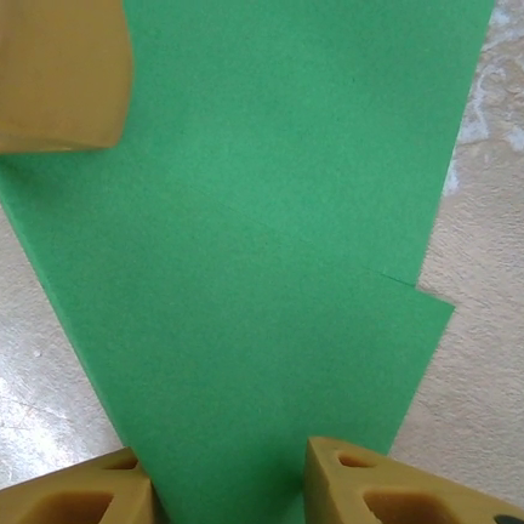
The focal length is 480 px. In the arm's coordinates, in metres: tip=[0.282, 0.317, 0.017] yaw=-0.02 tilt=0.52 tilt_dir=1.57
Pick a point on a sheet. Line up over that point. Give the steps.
Sheet: pixel (262, 267)
Where the gripper would land: (239, 460)
Error right in the picture ~ 0.005 m
Error up in the picture ~ 0.037 m
Picture right, in the arm's axes = (cos(yaw), sin(yaw)) = (cos(-0.02), sin(-0.02)) = (1.000, -0.020)
Picture up, in the arm's axes = (-sin(yaw), cos(yaw)) = (0.020, 1.000)
Move = error right * picture right + error up * picture up = 0.005 * (1.000, -0.020) + 0.037 * (0.020, 1.000) = (0.006, 0.037) m
Target = tip + move = (0.282, 0.317) + (0.006, 0.037) = (0.288, 0.354) m
Length of the move = sqrt(0.006**2 + 0.037**2) = 0.037 m
Lined up to begin with (within 0.02 m)? 0.037 >= 0.02, so no
